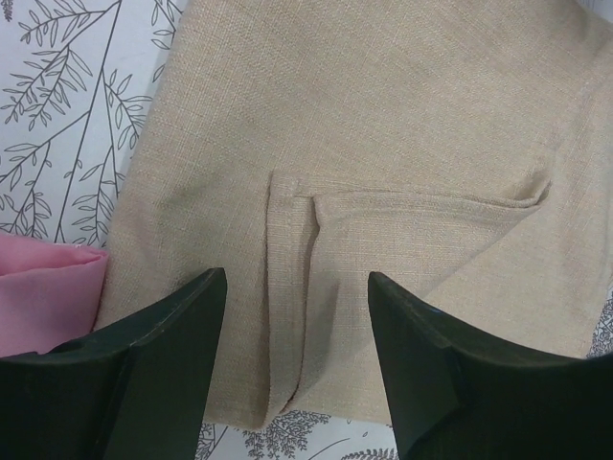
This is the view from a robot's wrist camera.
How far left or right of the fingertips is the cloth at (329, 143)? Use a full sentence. In the left-right direction, the cloth at (329, 143) is displaced from the claw by 15 millimetres to the right.
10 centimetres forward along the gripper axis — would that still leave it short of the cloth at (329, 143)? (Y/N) N
